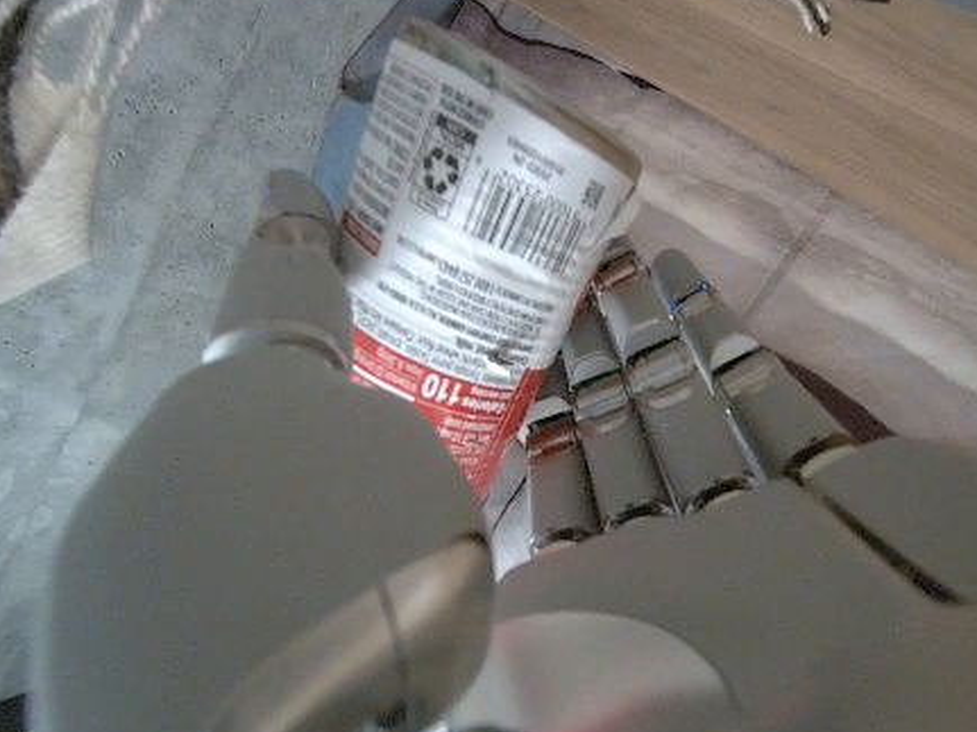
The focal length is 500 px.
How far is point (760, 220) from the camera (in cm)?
51.1
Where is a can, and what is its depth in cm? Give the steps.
Position in the image: (474, 220)
Edges: (344, 195), (569, 317)
Apparent size = √((569 - 344)² + (317 - 195)²) = 256 px
Real size ≈ 5.1 cm
Depth = focal length × real size / apparent size = 500 × 5.1 / 256 = 10.0 cm
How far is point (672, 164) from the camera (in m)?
0.562
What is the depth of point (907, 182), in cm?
38.3
